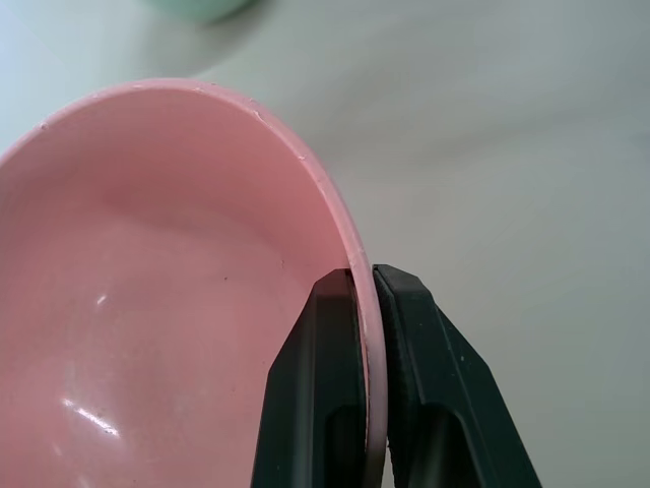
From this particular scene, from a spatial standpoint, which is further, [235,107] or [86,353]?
[86,353]

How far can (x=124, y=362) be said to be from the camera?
13.7 centimetres

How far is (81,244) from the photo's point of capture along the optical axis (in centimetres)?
13.9

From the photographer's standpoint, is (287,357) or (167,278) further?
(167,278)

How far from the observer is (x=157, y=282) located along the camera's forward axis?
0.448ft

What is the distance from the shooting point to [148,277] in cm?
13.8

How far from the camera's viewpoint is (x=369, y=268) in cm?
7.5

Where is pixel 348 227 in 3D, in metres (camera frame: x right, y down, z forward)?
(0.005, -0.004, 0.077)

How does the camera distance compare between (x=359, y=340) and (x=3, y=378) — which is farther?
(x=3, y=378)

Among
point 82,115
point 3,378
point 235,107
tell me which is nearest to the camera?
point 235,107

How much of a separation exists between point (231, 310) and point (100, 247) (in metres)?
0.05

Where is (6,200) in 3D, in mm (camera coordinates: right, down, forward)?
(-99, -14, 122)

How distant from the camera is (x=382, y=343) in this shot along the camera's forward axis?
0.07 m

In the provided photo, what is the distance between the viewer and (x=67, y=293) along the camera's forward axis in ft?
0.46

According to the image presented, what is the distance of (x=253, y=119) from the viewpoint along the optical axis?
8.3 centimetres

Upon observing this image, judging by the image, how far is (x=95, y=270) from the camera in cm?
14.1

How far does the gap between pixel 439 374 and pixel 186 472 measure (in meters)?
0.10

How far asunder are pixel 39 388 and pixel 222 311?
74 mm

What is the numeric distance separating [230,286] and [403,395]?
80 millimetres

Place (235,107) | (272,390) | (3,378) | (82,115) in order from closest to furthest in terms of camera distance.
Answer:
(272,390), (235,107), (82,115), (3,378)

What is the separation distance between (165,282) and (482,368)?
108 millimetres

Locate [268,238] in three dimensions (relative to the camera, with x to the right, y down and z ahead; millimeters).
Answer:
(-17, -2, 120)
